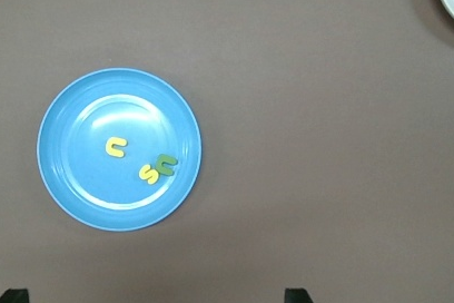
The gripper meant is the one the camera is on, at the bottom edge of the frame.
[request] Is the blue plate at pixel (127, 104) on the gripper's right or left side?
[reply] Left
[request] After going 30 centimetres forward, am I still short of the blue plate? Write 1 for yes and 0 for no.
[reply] 1
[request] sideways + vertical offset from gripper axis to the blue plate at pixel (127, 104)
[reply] 6.4 centimetres to the left / 6.6 centimetres up
